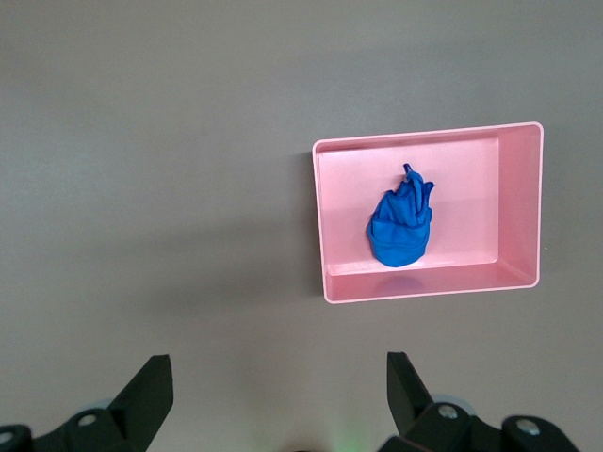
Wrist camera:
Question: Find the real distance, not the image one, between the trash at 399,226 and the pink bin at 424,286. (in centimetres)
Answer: 10.4

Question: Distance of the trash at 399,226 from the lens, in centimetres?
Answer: 59.9

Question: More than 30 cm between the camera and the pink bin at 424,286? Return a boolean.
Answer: true

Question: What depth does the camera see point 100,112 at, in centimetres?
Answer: 59.3

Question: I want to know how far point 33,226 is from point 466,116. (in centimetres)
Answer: 75.9

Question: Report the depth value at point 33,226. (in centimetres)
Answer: 63.1

